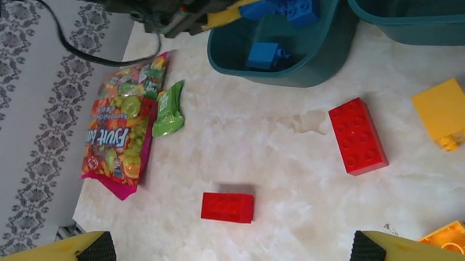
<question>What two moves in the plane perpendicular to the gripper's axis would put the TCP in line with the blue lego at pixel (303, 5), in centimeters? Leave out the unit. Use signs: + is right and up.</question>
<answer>(8.0, 4.9)</answer>
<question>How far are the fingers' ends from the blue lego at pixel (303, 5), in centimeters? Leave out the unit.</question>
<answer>31.7</answer>
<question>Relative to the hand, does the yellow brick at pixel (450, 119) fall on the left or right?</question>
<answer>right</answer>
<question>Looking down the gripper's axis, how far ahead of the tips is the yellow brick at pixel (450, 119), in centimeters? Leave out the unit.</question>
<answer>12.9</answer>
